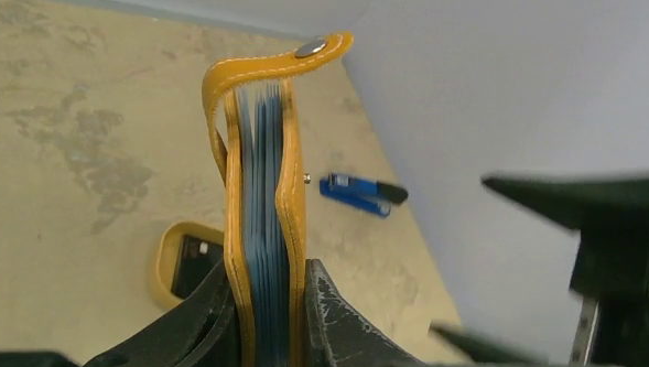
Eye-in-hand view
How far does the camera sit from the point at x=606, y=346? 26.0cm
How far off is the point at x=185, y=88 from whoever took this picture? 69.3cm
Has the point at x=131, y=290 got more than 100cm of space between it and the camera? No
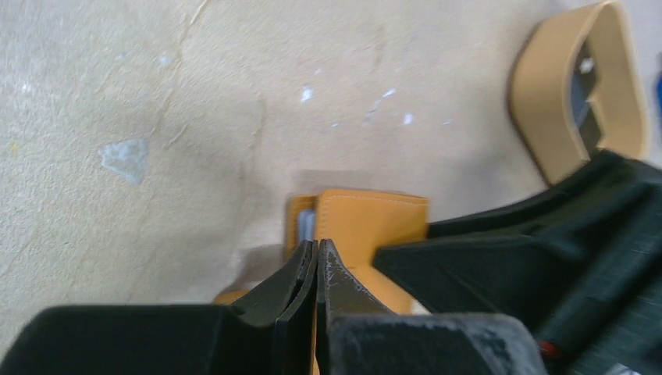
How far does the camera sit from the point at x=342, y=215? 16.8cm
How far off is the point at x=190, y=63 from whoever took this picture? 13.7cm
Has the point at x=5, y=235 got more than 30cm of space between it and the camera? No
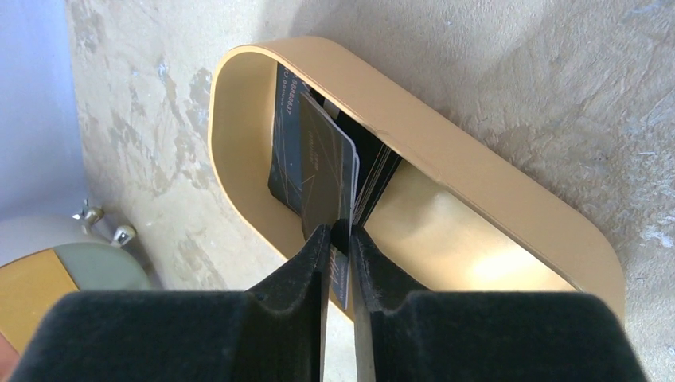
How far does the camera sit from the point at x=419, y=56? 13.7cm
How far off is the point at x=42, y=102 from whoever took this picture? 42.8cm
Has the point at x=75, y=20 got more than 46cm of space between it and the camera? No
